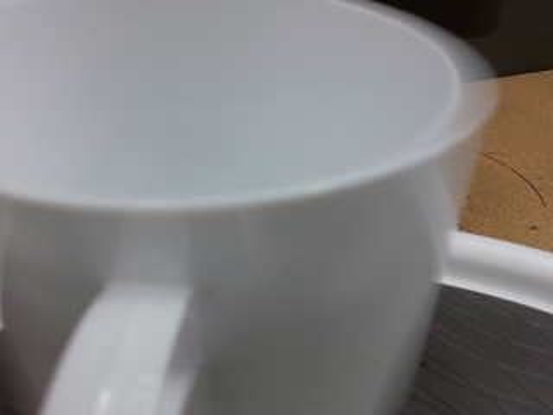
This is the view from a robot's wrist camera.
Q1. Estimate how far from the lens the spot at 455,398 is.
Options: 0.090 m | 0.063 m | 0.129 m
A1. 0.129 m

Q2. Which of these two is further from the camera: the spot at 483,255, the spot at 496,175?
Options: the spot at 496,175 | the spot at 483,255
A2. the spot at 496,175

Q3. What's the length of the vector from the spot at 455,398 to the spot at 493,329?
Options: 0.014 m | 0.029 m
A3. 0.029 m

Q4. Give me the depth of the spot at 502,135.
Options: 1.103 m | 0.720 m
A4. 0.720 m

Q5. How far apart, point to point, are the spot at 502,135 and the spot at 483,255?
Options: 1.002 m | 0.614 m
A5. 0.614 m

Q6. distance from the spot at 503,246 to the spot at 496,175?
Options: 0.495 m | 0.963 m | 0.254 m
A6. 0.495 m

